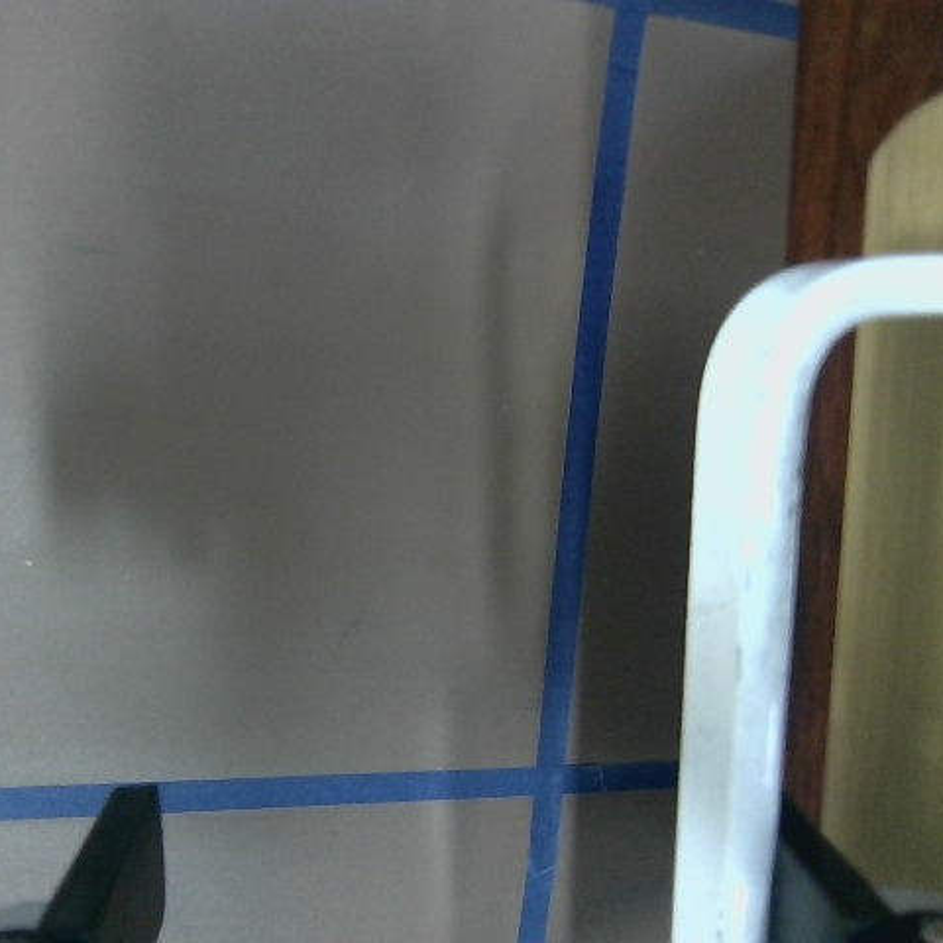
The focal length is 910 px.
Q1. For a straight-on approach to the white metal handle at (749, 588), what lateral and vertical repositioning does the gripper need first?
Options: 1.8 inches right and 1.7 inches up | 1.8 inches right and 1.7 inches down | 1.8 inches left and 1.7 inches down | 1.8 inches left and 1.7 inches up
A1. 1.8 inches right and 1.7 inches up

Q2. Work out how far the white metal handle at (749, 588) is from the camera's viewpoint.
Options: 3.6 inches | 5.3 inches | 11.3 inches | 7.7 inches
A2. 5.3 inches

